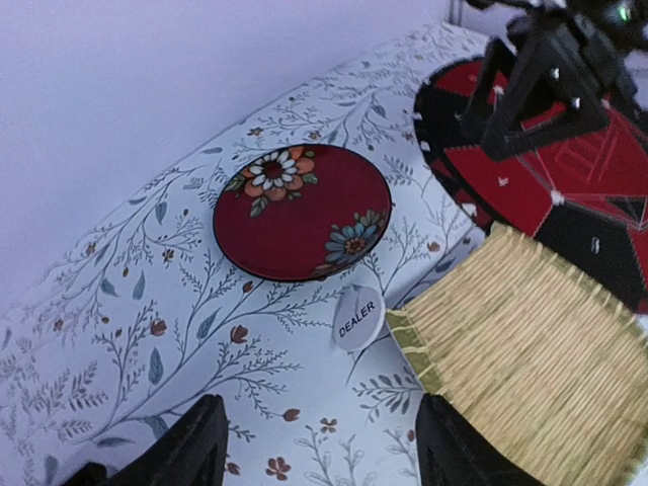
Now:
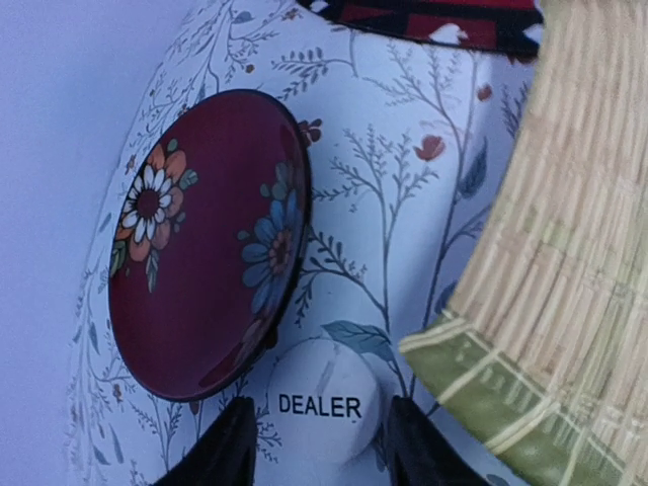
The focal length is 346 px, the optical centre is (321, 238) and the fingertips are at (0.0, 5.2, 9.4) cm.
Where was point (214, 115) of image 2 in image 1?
[345, 160]
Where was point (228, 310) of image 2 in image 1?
[309, 253]
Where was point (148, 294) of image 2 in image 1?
[248, 216]
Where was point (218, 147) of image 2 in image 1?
[338, 177]
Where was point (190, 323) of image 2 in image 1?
[278, 247]
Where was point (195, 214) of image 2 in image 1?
[307, 199]
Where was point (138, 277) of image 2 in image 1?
[244, 203]
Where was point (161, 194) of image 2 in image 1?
[285, 172]
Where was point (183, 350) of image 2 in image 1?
[269, 257]
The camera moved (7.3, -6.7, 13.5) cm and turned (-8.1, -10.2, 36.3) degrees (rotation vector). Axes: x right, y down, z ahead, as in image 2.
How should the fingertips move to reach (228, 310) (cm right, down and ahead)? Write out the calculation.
In image 1: (309, 253)
Lens distortion: small
Without the rotation = (309, 253) rotated by (8.1, 10.2, -36.3) degrees = (363, 192)
Shift in x = 363 - 228 = 135 px
Pixels from centre = 363 - 321 = 42 px
Depth = (focal length * move right - pixels from centre * move ahead) / shift = (346 * 7.3 - 42 * 13.5) / 135 = (2525.8 - 567) / 135 = 1958.8 / 135 = 14.5 cm
Right of the camera = (x - centre x) * depth / focal length = (228 - 321) * 14.5 / 346 = -3.9 cm
Down from the camera = (y - centre y) * depth / focal length = (310 - 238) * 14.5 / 346 = 3.0 cm
Offset = (right, down, depth) - fingertips = (-3.9, 3.0, 14.5) - (0.0, 5.2, 9.4) = (-3.9, -2.2, 5.1) cm
Would the fingertips close on that exact spot? no
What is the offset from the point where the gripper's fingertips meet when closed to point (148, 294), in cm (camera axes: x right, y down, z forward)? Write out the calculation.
In image 1: (248, 216)
Lens distortion: too large to triangulate
Depth ~ 18.1 cm
Right of the camera ~ -10.0 cm
Down from the camera ~ 3.2 cm
Offset = (right, down, depth) - fingertips = (-10.0, 3.2, 18.1) - (0.0, 5.2, 9.4) = (-10.0, -2.0, 8.7) cm
Would the fingertips close on that exact spot? no
